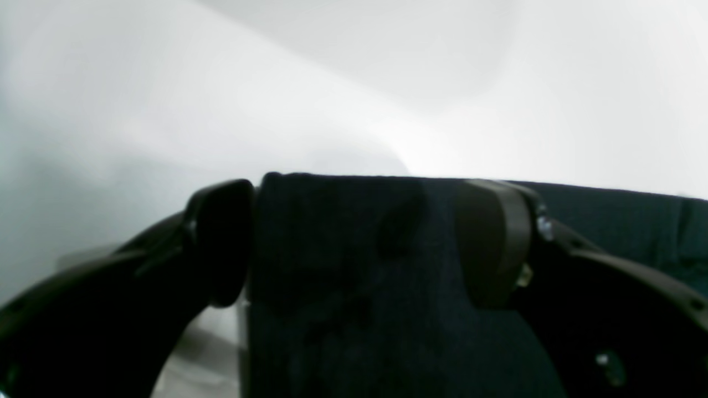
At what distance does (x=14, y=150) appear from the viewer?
0.111 meters

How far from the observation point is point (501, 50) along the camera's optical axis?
0.452 feet

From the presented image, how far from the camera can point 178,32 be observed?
0.120m

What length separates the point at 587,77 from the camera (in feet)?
0.471

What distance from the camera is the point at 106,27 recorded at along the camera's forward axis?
11.7cm

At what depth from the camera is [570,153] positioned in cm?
14.1

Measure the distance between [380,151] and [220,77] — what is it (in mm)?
71

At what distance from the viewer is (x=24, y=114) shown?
0.366 feet

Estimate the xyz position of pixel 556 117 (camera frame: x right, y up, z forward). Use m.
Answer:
(0.096, 0.039, 0.141)

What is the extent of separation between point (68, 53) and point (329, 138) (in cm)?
10.3

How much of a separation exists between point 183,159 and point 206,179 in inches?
0.46

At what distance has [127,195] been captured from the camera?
0.116 meters

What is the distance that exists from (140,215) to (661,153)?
0.243 metres

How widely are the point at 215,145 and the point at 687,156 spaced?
23.1cm

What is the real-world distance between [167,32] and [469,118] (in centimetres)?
12.9

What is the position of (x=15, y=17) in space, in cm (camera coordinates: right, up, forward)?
(-12.8, 6.8, 11.2)

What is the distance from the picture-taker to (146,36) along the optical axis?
0.118 meters

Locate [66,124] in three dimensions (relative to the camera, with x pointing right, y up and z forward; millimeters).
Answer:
(-108, 28, 113)
